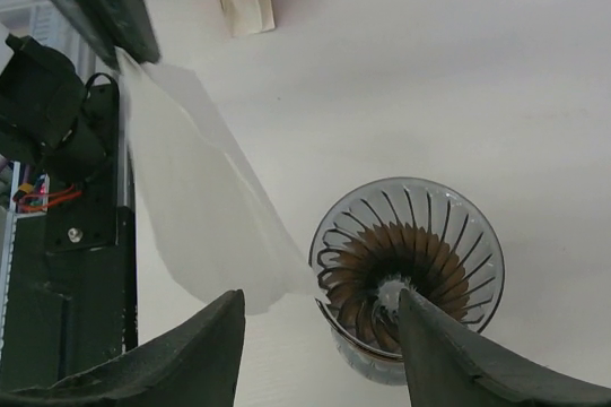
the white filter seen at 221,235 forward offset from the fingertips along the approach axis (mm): 13
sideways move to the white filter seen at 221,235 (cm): left: 3.2
